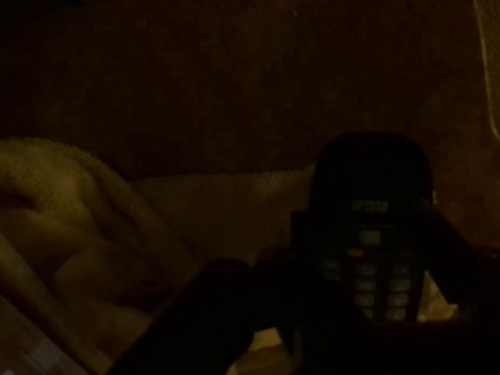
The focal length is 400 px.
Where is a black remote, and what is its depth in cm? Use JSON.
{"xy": [354, 236], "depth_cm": 15.2}
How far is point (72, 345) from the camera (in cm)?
14.2
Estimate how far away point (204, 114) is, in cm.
18.5
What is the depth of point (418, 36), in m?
0.165
